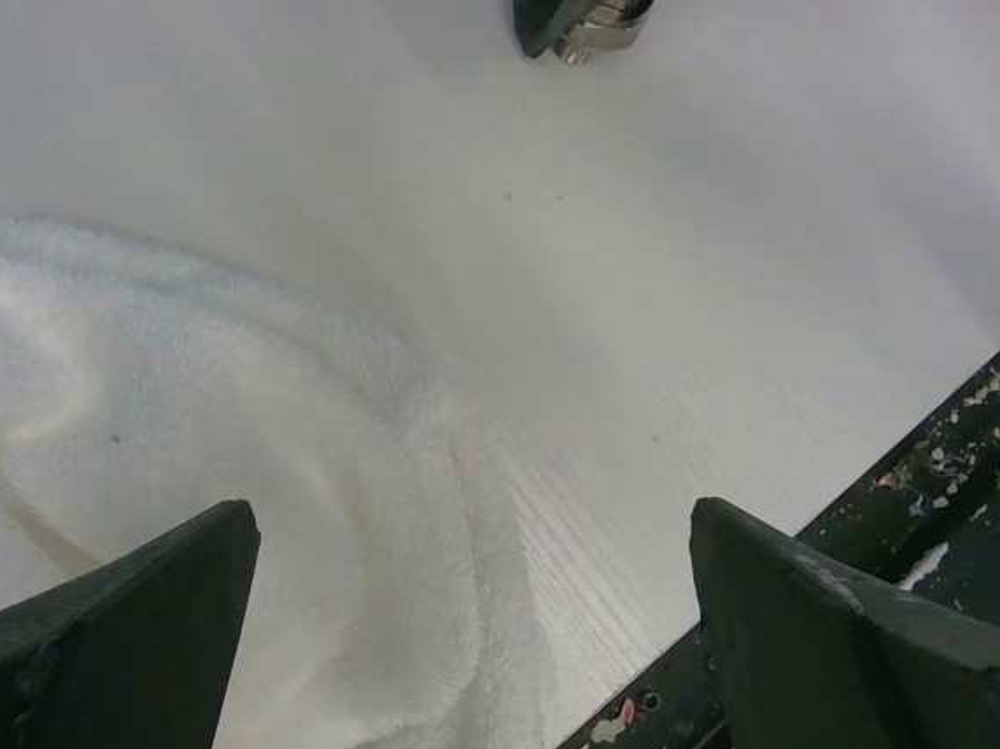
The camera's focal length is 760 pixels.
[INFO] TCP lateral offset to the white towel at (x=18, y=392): 105 mm left.
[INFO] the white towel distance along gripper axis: 36 mm.
